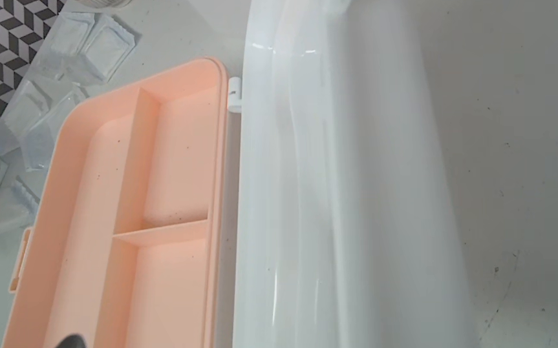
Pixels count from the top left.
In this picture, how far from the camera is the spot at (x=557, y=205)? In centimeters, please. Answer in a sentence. The spot at (x=557, y=205) has a depth from the camera of 29 centimeters.
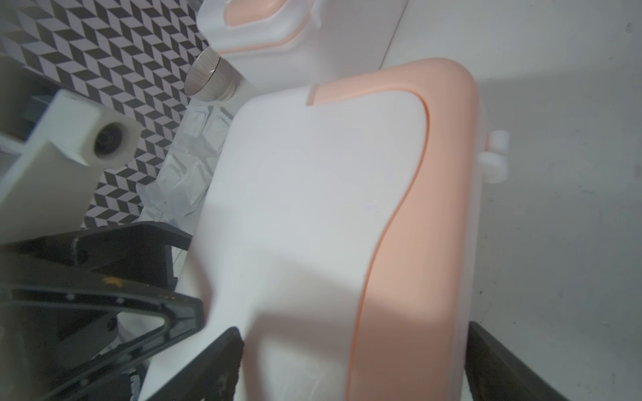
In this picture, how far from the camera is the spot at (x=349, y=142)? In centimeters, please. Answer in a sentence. The spot at (x=349, y=142) has a depth from the camera of 10 centimeters.
